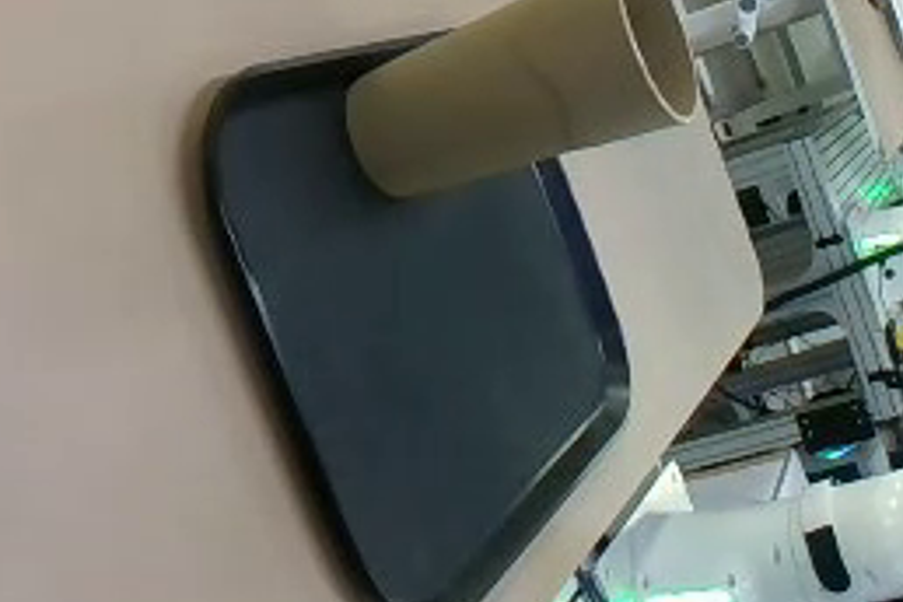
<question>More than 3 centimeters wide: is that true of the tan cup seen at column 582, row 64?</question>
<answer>Yes.</answer>
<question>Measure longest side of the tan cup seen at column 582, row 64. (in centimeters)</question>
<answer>16.9</answer>
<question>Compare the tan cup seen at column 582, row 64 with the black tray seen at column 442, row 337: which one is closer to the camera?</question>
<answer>tan cup</answer>
